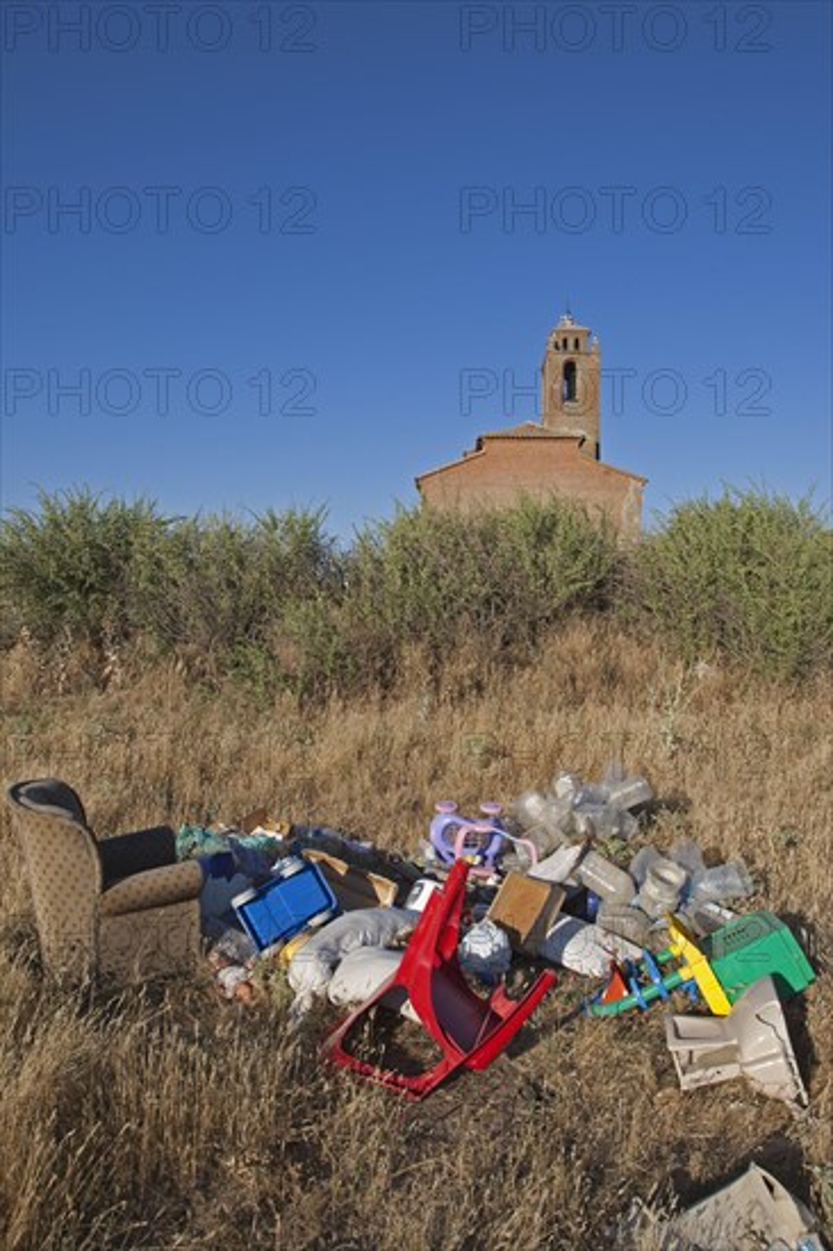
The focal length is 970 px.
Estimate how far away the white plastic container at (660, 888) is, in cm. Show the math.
Opposite edges: (673, 861), (652, 919)
Actual size ≈ 28.3 cm
Size in pixels = sqrt((673 - 652)^2 + (919 - 861)^2) = 62 px
Depth = focal length * actual size / size in pixels = 970 * 28.3 / 62 = 442.8 cm
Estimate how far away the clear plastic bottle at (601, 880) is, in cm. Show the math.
Opposite edges: (580, 862), (633, 898)
Actual size ≈ 30.8 cm
Size in pixels = sqrt((633 - 580)^2 + (898 - 862)^2) = 64 px
Depth = focal length * actual size / size in pixels = 970 * 30.8 / 64 = 466.8 cm
